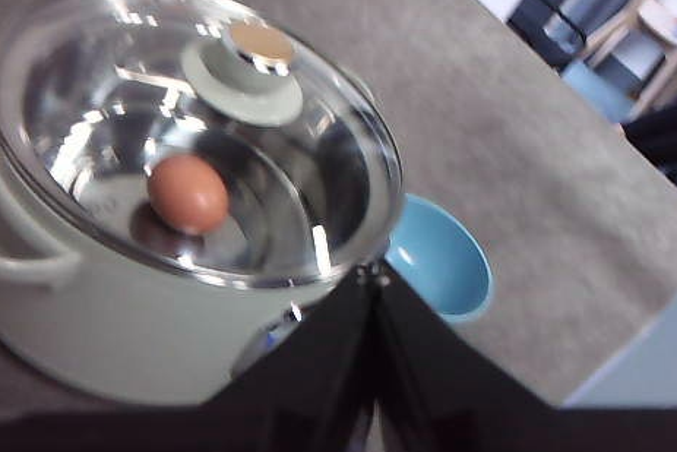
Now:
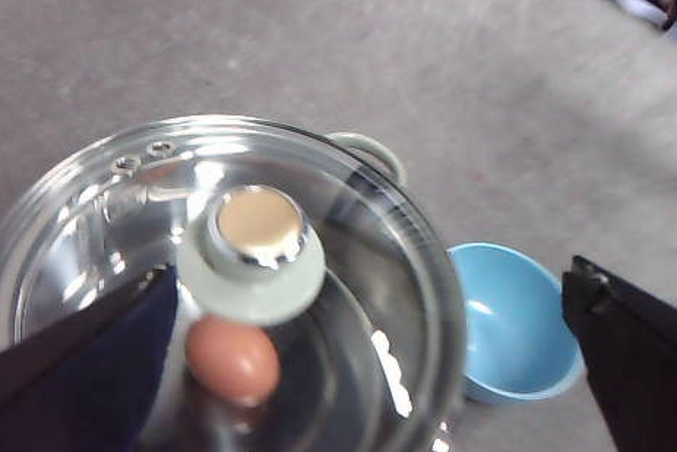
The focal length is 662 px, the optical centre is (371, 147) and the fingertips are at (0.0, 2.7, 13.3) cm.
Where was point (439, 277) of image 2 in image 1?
[388, 168]
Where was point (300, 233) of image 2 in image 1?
[290, 63]
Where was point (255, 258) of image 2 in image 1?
[251, 59]
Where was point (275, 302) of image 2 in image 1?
[256, 110]
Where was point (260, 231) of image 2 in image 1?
[259, 48]
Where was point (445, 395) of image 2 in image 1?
[376, 243]
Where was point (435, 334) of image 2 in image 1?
[374, 207]
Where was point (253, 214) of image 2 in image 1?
[257, 38]
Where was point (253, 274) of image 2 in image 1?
[245, 77]
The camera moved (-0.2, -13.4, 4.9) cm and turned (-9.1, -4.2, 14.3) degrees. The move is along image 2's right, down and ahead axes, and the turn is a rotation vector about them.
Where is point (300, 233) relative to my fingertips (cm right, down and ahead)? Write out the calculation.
Match in image 1: (290, 63)
Lens distortion: small
Without the rotation = (290, 63) rotated by (9.1, 4.2, -14.3) degrees = (305, -27)
Parallax in y = -27 − 233 = -260 px
Pixels from centre = -27 − 147 = -174 px
Depth = (focal length × move down − pixels from centre × move ahead) ÷ parallax = (662 × (-13.4) − (-174) × 4.9) ÷ (-260) = (-8870.8 − (-852.6)) ÷ (-260) = -8018.2 ÷ (-260) = 30.8 cm
Right of the camera = (x − centre x) × depth ÷ focal length = (300 − 371) × 30.8 ÷ 662 = -3.3 cm
Down from the camera = (y − centre y) × depth ÷ focal length = (233 − 147) × 30.8 ÷ 662 = 4.0 cm
From the fingertips = (right, down, depth) − fingertips = (-3.3, 4.0, 30.8) − (0.0, 2.7, 13.3) = (-3.3, 1.3, 17.5) cm
Would closing now pinch that exact spot? no
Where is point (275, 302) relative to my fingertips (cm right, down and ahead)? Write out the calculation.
Match in image 1: (256, 110)
Lens distortion: small
Without the rotation = (256, 110) rotated by (9.1, 4.2, -14.3) degrees = (285, 29)
Parallax in y = 29 − 302 = -273 px
Pixels from centre = 29 − 147 = -118 px
Depth = (focal length × move down − pixels from centre × move ahead) ÷ parallax = (662 × (-13.4) − (-118) × 4.9) ÷ (-273) = (-8870.8 − (-578.2)) ÷ (-273) = -8292.6 ÷ (-273) = 30.4 cm
Right of the camera = (x − centre x) × depth ÷ focal length = (275 − 371) × 30.4 ÷ 662 = -4.4 cm
Down from the camera = (y − centre y) × depth ÷ focal length = (302 − 147) × 30.4 ÷ 662 = 7.1 cm
From the fingertips = (right, down, depth) − fingertips = (-4.4, 7.1, 30.4) − (0.0, 2.7, 13.3) = (-4.4, 4.4, 17.1) cm
Would closing now pinch that exact spot? no
